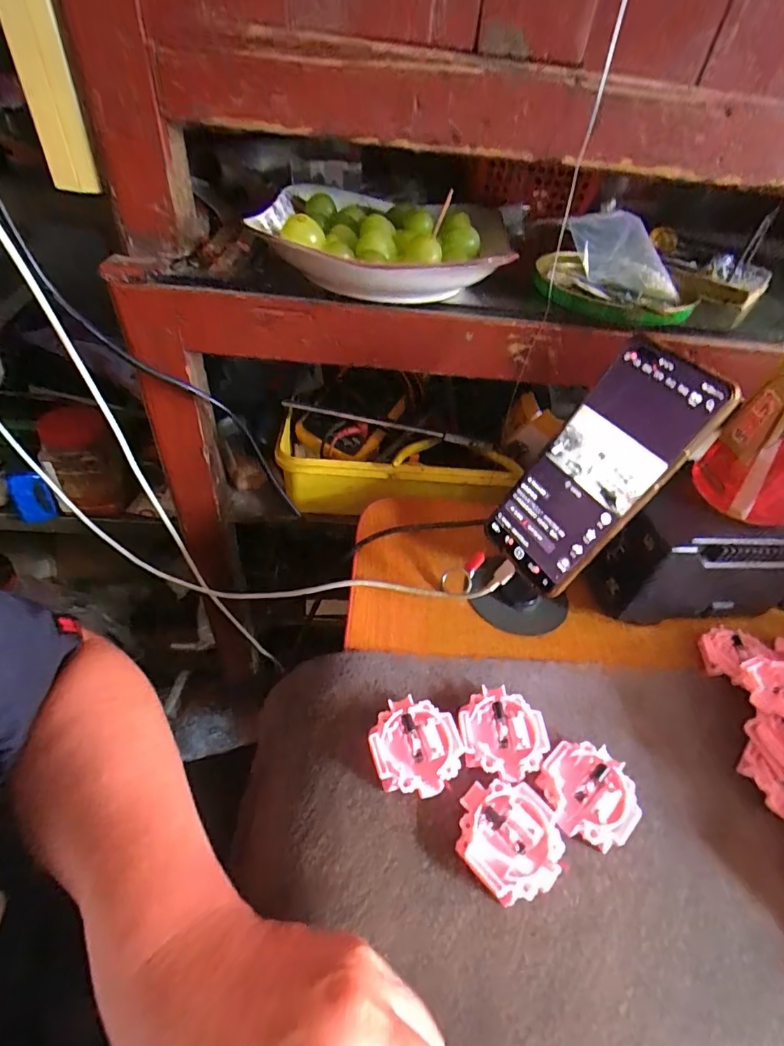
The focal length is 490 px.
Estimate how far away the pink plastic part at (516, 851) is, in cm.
26.4
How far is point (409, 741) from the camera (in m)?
0.285
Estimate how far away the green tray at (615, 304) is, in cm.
41.1
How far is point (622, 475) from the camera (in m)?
0.315
